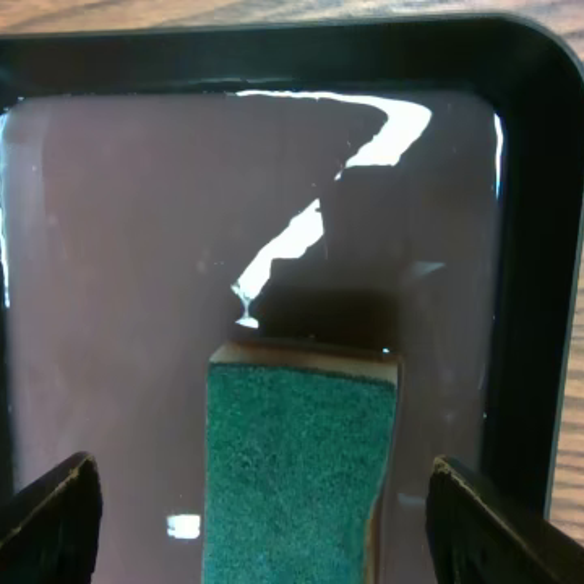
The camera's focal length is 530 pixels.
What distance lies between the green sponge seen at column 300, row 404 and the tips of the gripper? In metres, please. 0.06 metres.
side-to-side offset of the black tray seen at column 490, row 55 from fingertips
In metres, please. Right by 0.06 metres.
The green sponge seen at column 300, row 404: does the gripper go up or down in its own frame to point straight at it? Down.
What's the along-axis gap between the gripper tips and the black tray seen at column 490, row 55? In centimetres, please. 7 centimetres.
